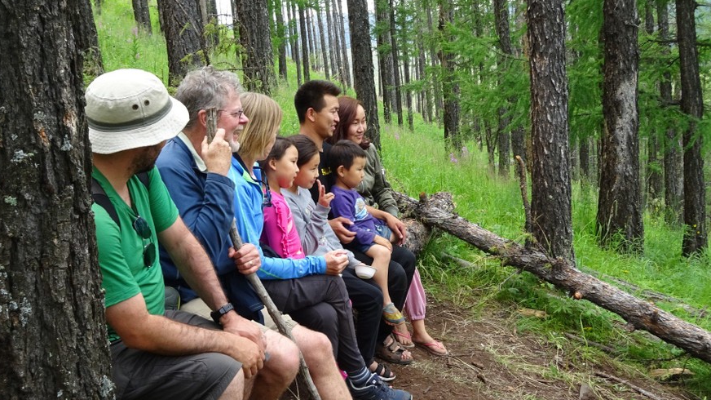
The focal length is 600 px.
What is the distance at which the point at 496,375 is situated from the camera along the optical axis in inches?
177

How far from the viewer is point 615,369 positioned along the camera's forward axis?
4.93 m

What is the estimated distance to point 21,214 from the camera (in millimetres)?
1637

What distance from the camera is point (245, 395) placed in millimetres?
2693

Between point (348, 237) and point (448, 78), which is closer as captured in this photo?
point (348, 237)

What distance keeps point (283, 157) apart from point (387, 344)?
1.67 meters

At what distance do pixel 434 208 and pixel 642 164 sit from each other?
2771 centimetres

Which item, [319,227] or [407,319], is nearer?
[319,227]

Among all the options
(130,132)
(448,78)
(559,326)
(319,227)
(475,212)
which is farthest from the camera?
(448,78)

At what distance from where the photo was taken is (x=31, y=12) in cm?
162

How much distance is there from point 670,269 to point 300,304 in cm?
696

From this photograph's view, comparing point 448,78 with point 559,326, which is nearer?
point 559,326

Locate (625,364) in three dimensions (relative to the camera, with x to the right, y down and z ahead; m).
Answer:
(2.25, 1.37, 5.00)

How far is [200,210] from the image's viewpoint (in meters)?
2.86

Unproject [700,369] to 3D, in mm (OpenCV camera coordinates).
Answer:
(2807, 1376, 4891)

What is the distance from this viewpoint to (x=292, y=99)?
1414 centimetres

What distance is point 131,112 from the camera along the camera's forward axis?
233cm

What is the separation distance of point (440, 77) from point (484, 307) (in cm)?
1023

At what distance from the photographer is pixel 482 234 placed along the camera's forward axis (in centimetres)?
580

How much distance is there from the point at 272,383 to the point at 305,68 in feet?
84.9

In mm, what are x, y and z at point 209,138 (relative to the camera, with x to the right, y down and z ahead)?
(-727, -307, 2961)

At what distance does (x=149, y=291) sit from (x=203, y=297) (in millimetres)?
374

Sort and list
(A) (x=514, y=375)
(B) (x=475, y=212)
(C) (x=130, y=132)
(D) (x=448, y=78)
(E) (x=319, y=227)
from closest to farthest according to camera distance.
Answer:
(C) (x=130, y=132) < (E) (x=319, y=227) < (A) (x=514, y=375) < (B) (x=475, y=212) < (D) (x=448, y=78)
